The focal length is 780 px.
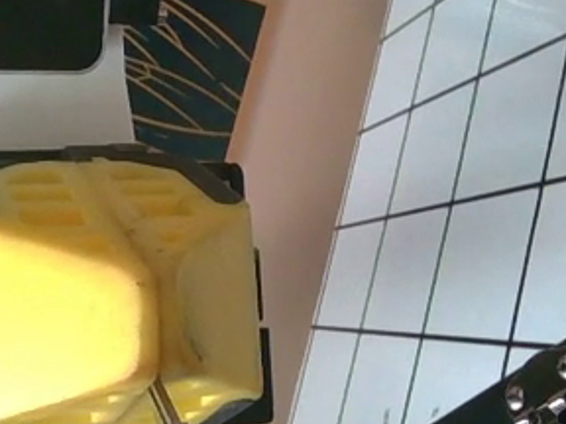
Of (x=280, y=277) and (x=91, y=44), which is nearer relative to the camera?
(x=91, y=44)

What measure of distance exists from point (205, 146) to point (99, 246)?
72.8cm

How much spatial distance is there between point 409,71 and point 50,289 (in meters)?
0.665

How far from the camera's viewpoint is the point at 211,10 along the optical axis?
0.847 metres

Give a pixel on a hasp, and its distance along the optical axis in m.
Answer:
(545, 381), 0.166 m

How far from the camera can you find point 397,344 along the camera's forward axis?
0.602 meters

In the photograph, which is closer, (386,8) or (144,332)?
(144,332)

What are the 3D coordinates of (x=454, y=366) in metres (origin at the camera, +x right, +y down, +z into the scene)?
(0.111, 0.102, 0.527)

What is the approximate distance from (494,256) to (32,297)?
17.82 inches

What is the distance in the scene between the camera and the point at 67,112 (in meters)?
0.178

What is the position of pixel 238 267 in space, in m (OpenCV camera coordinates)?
(-0.007, 0.009, 0.121)

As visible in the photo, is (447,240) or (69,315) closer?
(69,315)

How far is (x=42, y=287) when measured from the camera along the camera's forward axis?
4.06 inches

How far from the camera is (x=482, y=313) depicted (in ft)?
1.698

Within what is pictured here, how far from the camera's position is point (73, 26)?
169 millimetres

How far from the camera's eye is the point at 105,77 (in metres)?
0.178

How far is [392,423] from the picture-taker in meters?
0.576

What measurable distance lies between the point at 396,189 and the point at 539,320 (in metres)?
0.244
